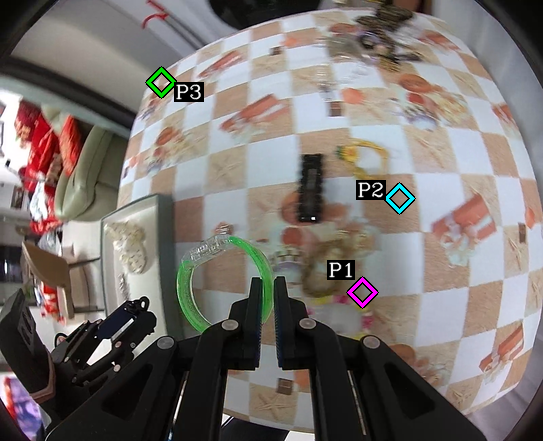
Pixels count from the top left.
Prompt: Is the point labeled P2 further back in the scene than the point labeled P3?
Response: No

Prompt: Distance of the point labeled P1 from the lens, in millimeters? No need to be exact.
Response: 192

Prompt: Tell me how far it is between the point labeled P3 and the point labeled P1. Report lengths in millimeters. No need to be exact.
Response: 598

